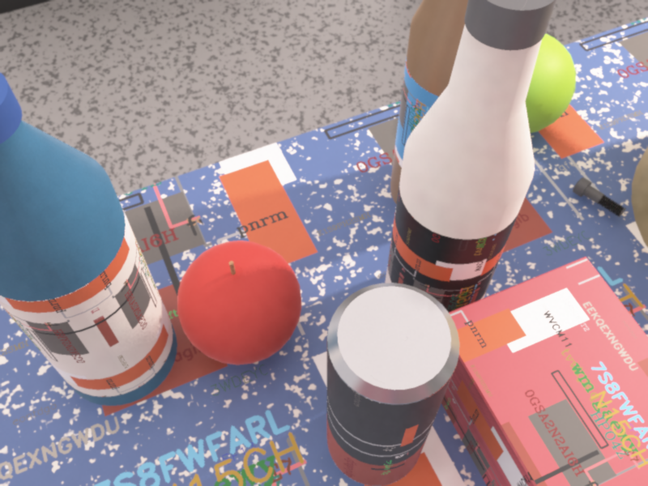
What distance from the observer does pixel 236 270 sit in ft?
1.187

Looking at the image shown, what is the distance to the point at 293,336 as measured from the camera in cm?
41.3

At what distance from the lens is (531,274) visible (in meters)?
0.437

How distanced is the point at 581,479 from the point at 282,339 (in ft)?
0.541

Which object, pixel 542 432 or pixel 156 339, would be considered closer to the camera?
pixel 542 432

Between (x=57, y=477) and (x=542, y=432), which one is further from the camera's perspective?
(x=57, y=477)

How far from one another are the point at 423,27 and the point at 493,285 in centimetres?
17.3

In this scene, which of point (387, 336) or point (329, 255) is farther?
point (329, 255)

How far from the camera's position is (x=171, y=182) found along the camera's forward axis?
47.9cm

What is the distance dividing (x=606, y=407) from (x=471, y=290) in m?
0.086

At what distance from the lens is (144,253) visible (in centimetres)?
44.6

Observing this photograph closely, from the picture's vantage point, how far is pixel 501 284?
1.418ft

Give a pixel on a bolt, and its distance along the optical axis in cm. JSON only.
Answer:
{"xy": [597, 196], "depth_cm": 46.0}

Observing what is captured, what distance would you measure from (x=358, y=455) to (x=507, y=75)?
0.611 ft

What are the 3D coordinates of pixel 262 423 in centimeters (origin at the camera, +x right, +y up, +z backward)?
(-3.5, -10.3, -38.3)

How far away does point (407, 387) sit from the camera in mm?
254

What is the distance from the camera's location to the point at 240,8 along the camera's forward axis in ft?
5.165

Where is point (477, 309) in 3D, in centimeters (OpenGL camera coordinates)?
(8.0, -3.4, -35.0)
